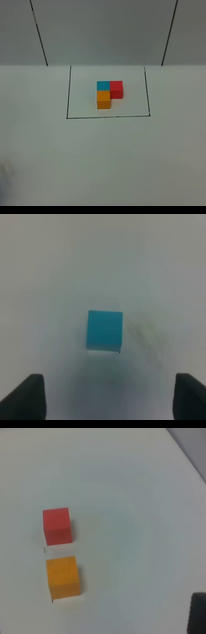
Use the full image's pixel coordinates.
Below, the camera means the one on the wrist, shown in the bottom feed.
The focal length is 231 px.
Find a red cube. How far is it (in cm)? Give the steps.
Location: (57, 526)
Endpoints: (55, 508), (59, 544)
Size in pixels = √((59 − 55)² + (544 − 508)²) = 36 px
Real size ≈ 6.5 cm
Depth = focal length × real size / size in pixels = 231 × 6.5 / 36 = 41.7 cm
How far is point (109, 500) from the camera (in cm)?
49.4
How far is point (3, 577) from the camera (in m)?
0.39
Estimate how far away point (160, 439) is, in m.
0.63
